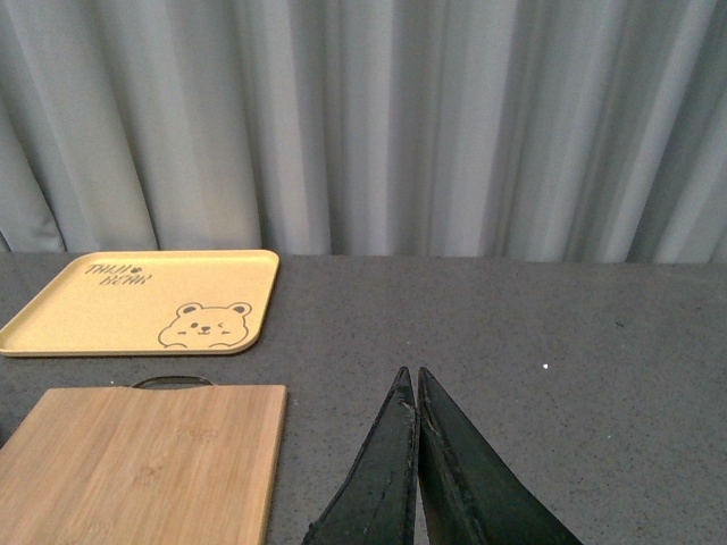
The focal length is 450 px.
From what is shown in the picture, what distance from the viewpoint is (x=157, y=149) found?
625mm

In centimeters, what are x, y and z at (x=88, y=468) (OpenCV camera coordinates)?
(-22.9, 15.8, 37.2)

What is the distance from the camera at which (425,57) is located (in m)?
0.586

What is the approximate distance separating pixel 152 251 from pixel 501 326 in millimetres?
532

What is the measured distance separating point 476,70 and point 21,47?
1.836 ft

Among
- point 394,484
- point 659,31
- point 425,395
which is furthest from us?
point 659,31

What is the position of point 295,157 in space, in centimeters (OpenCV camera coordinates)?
(-9.5, -16.9, 63.2)

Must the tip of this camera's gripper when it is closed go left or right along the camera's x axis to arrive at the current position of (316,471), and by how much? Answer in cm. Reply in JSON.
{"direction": "left", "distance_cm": 4.8}

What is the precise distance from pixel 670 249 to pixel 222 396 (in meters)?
0.671

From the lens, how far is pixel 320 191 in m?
0.673

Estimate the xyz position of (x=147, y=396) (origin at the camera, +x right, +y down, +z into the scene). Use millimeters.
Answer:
(-211, 116, 437)

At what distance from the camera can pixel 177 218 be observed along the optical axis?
681mm

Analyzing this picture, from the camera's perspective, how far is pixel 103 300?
0.600m

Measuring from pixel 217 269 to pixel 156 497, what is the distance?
0.372 meters

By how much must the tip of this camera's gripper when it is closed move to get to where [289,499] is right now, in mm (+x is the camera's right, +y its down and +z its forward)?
(-68, 155, 261)

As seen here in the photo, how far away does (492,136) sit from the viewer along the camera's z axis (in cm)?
61.0

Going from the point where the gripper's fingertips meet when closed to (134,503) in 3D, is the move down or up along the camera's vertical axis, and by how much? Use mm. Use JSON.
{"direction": "down", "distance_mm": 151}

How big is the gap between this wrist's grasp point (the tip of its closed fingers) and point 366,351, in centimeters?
41.8

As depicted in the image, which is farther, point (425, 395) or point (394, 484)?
point (425, 395)

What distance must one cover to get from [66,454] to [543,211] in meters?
0.652

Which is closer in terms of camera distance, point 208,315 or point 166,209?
point 208,315

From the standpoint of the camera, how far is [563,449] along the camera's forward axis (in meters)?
0.400

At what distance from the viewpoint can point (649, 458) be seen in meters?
0.392

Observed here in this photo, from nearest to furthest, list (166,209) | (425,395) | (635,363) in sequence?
(425,395), (635,363), (166,209)

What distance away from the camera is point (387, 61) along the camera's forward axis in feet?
1.866

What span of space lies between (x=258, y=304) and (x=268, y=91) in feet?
0.919

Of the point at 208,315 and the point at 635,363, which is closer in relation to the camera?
the point at 635,363
